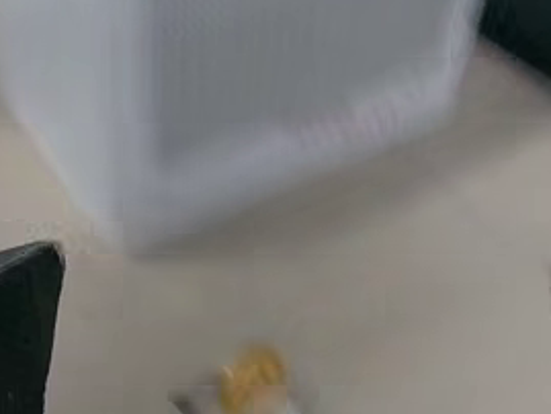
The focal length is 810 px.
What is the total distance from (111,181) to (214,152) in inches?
1.39

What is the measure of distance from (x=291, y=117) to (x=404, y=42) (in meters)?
0.050

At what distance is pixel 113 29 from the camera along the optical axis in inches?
8.49

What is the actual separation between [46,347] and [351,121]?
211 mm

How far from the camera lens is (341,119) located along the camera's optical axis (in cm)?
29.1

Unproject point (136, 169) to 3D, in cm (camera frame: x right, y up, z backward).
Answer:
(-4.3, 1.2, -24.9)

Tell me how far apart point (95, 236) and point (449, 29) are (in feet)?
0.497

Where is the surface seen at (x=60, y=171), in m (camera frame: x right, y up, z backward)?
(-0.080, 0.013, -0.295)

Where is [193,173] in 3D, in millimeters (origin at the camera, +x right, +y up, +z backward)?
(-27, 11, -264)

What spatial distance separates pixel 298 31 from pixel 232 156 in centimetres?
4.6

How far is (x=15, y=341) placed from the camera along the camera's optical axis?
85 millimetres

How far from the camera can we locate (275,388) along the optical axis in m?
0.250

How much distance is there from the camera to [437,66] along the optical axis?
0.997ft

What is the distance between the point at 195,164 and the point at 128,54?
51 millimetres

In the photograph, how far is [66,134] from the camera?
273mm

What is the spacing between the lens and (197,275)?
0.291 meters

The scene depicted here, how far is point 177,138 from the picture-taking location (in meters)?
0.252

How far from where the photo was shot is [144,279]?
0.288 meters
